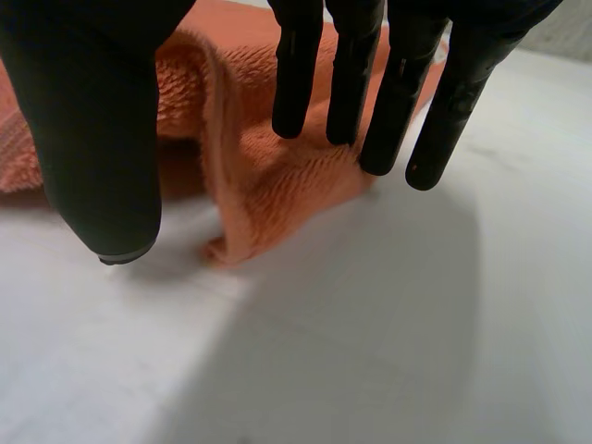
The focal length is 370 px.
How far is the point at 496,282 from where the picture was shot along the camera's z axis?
127 millimetres

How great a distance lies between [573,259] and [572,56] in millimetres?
477

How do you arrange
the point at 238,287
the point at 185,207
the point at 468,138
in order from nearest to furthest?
the point at 238,287 → the point at 185,207 → the point at 468,138

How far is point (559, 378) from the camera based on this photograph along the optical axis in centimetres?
10.1

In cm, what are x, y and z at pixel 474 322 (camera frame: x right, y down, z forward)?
(5.7, 3.2, 11.3)

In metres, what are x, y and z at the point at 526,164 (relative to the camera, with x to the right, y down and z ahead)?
(0.130, -0.031, 0.201)

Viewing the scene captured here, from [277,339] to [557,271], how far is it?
11.0 centimetres

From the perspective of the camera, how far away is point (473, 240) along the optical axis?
5.67 inches

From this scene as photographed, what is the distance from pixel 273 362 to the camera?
9.5 cm

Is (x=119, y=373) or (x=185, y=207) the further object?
(x=185, y=207)

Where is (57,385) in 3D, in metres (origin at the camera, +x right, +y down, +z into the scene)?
(-0.055, 0.039, 0.084)

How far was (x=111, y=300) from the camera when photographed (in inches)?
4.07

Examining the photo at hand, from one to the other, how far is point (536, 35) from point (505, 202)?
445 millimetres

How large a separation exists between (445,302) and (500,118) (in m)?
0.191

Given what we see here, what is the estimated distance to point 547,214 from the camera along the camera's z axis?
0.165 meters

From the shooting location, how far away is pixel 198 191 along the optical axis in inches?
5.81

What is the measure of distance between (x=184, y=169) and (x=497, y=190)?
0.485 ft

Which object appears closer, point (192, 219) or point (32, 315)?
point (32, 315)

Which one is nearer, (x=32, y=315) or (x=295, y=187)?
(x=32, y=315)

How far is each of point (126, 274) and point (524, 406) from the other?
0.384 ft

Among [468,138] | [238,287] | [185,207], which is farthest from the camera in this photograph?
[468,138]

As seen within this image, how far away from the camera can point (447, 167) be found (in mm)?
188

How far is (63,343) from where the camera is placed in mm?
92
